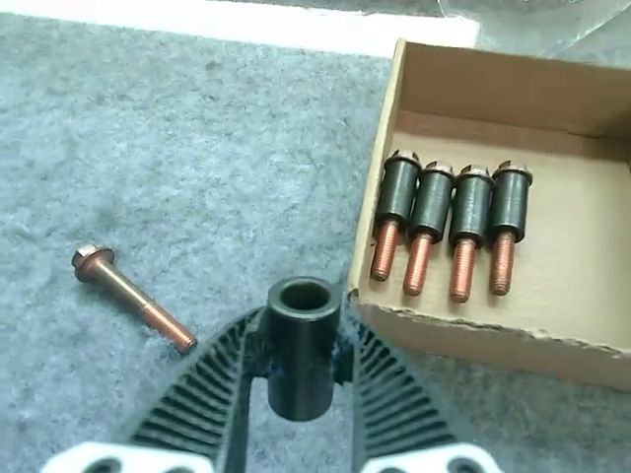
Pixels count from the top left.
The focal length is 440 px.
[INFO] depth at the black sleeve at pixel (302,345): 110 mm.
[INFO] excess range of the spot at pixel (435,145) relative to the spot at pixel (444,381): 68 mm.
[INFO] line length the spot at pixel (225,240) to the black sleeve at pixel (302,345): 137 mm.
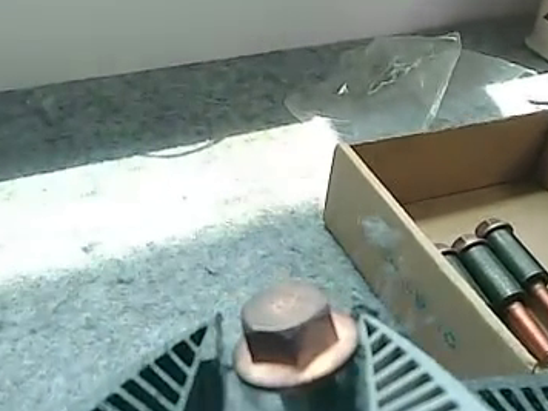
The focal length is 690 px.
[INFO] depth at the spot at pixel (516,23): 587 mm.
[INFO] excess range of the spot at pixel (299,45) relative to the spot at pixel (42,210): 184 mm.
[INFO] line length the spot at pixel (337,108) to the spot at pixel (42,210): 202 mm.
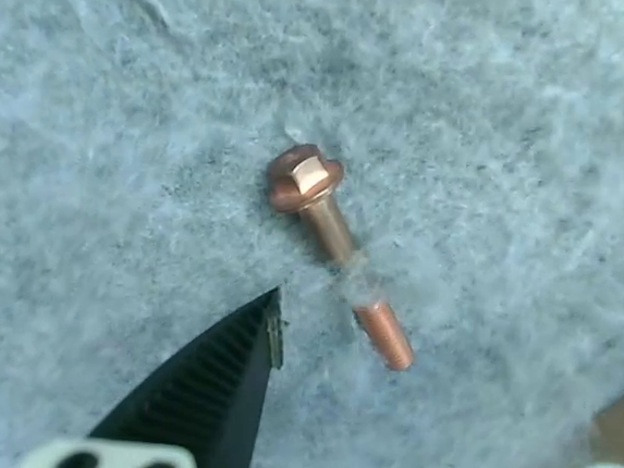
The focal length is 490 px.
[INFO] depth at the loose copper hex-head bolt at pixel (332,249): 128 mm.
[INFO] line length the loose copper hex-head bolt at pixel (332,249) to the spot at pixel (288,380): 53 mm.
